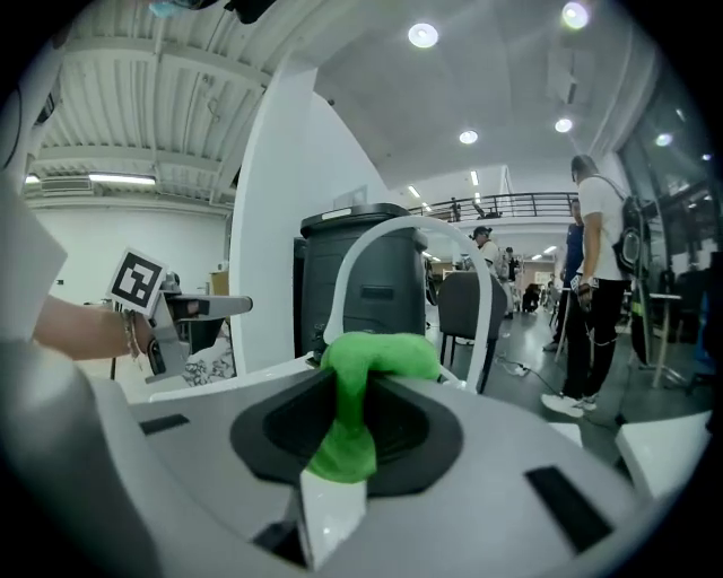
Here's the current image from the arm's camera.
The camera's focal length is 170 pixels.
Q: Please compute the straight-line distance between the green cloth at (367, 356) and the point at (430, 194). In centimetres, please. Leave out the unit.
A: 646.8
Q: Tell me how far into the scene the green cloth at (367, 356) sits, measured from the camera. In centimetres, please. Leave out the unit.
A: 9.6
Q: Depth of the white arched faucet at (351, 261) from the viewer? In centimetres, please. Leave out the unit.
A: 22.5
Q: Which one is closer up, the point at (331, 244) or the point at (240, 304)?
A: point at (240, 304)
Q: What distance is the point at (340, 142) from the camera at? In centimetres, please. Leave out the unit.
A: 209.9
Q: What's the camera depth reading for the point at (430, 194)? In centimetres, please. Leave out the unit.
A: 507.3
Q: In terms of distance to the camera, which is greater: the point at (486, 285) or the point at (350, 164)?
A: point at (350, 164)
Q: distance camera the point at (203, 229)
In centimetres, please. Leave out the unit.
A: 253.7
